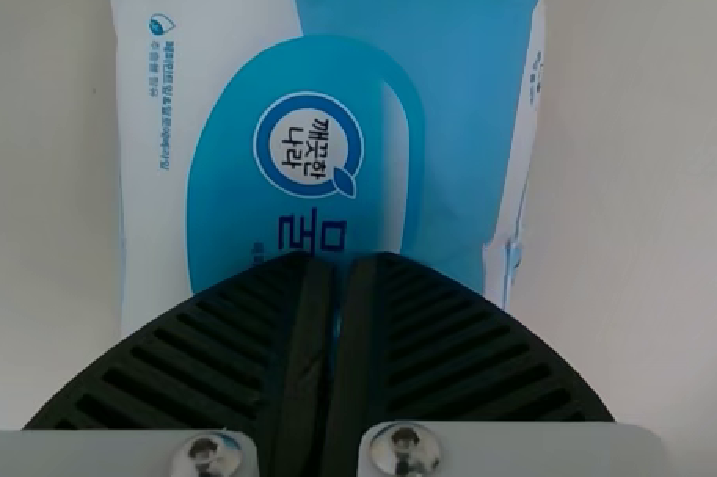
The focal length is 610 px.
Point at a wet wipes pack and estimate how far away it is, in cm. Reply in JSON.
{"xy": [330, 52], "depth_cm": 10.8}
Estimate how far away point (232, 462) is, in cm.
6.4
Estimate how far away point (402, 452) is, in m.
0.07
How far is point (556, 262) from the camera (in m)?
0.16
